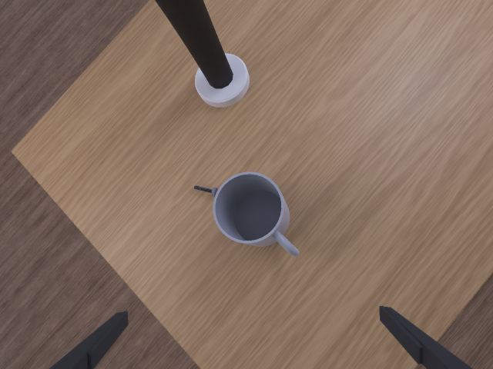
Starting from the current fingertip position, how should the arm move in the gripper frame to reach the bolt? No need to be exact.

7 cm to the left, then 2 cm up, then 38 cm forward

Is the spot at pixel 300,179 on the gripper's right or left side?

Right

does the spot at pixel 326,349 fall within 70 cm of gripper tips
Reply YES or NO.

YES

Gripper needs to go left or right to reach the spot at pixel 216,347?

Left

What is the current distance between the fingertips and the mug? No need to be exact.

Approximately 36 cm

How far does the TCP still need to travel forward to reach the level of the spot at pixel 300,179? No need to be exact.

Approximately 36 cm

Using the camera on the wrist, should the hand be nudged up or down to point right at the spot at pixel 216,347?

Down

